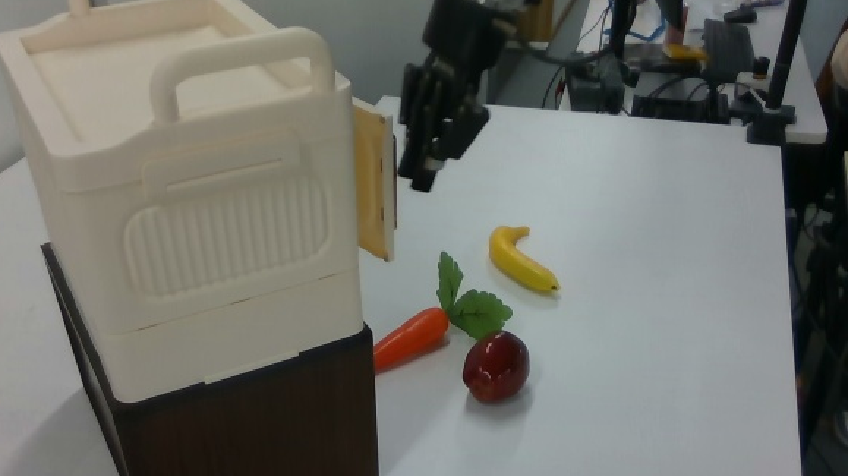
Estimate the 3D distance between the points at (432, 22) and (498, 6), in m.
0.06
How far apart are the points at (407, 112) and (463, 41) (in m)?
0.11
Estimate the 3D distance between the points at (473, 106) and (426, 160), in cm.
7.9
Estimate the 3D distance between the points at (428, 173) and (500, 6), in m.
0.16
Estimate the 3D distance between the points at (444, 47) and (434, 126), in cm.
7.1
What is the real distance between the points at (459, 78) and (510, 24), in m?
0.06
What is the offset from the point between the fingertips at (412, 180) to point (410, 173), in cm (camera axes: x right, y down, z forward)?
-0.1, -0.9, 1.2
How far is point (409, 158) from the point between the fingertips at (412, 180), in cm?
2.2
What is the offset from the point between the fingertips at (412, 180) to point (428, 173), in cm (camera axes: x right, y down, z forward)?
1.4, -0.1, -3.1
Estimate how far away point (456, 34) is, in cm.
78.2
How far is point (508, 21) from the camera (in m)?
0.79
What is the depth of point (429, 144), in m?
0.83
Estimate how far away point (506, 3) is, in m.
0.78
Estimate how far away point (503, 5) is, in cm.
78.0
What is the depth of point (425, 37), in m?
0.81
